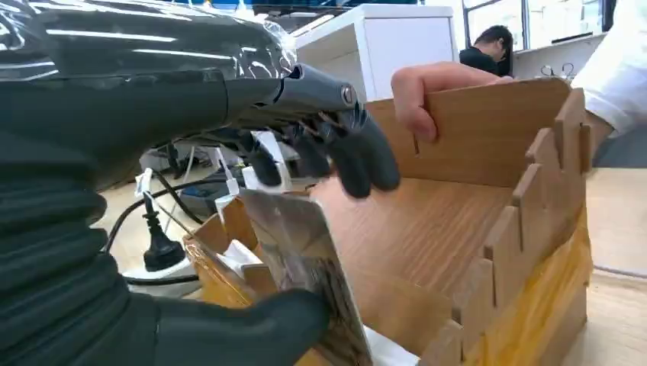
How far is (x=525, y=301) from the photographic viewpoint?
0.132 m

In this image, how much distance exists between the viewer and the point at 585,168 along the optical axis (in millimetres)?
163

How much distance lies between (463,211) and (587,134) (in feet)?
0.250

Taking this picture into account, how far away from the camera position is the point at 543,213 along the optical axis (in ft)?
0.459

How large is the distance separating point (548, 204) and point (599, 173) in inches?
13.94

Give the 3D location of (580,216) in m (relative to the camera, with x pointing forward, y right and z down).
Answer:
(0.166, 0.129, 0.016)

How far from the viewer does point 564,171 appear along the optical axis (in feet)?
0.498

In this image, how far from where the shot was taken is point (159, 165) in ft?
4.562

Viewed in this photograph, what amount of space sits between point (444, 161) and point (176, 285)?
268 millimetres

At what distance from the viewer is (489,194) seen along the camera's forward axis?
0.686 ft

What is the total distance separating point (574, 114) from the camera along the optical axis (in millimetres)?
152

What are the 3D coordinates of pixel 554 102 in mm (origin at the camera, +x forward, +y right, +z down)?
(167, 117, -43)

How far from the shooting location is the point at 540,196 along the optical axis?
13.6 cm

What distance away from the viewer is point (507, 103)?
18.4 cm

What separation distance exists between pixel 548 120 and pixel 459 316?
12.8 centimetres

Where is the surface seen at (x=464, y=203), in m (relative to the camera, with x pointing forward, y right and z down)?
(0.211, 0.088, 0.012)

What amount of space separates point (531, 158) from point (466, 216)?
0.073m

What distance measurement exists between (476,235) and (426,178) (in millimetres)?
73
